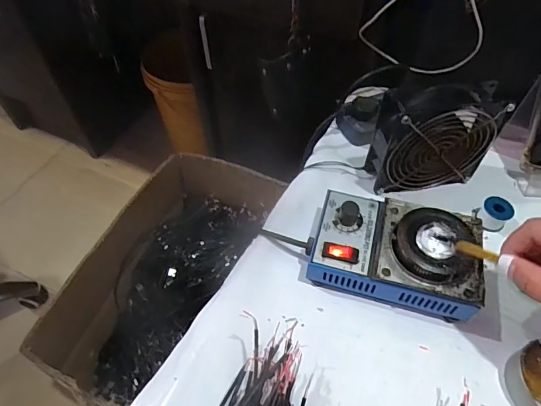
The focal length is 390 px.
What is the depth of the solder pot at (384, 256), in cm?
37.5
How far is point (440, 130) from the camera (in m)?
0.395
